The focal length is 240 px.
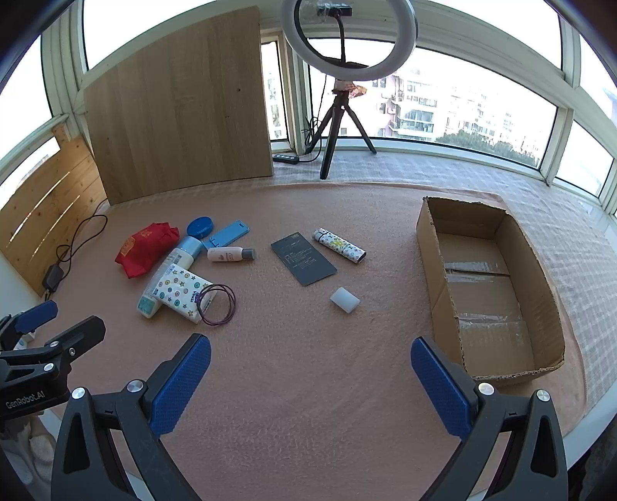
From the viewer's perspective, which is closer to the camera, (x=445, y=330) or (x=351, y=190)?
(x=445, y=330)

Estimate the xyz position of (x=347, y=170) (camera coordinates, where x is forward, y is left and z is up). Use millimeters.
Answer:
(496, -84, 217)

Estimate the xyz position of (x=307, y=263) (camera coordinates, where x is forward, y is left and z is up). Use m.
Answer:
(0.327, 0.003, 0.006)

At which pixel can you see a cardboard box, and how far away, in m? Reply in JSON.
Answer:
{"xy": [436, 266], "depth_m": 0.248}

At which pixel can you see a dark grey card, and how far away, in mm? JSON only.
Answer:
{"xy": [304, 260], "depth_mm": 330}

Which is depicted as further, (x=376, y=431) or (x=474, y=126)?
(x=474, y=126)

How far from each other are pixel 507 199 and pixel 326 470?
649 millimetres

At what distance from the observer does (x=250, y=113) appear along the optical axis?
404 mm

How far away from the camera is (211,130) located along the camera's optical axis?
0.426 m

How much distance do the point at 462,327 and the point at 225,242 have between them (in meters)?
0.362

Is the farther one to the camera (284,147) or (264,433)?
(284,147)

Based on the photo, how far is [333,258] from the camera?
33.0 centimetres

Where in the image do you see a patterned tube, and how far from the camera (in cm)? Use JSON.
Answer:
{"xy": [339, 245], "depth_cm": 33.1}

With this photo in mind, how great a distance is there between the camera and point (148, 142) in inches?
16.91

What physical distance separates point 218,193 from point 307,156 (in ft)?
0.776

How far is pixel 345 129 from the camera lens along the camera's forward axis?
0.560 metres

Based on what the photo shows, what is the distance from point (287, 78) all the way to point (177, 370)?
581 millimetres

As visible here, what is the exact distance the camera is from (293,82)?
1.354ft

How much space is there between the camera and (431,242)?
0.267m

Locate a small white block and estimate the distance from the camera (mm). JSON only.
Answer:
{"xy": [344, 299], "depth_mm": 275}

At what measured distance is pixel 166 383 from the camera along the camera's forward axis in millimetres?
66
